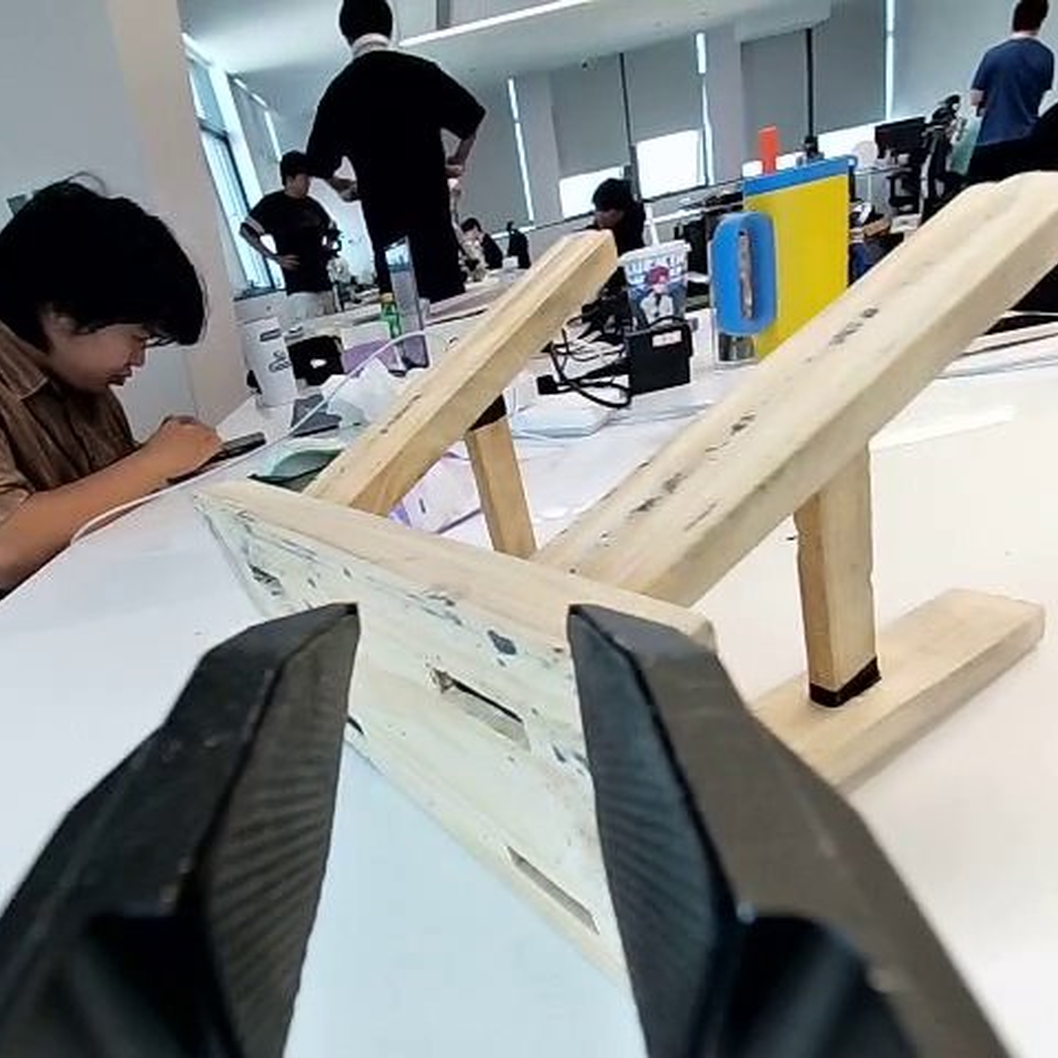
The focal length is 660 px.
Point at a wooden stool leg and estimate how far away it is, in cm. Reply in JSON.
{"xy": [834, 519], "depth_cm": 20.1}
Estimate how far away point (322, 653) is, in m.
0.084
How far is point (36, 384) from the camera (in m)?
0.902
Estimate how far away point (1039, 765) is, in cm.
23.5
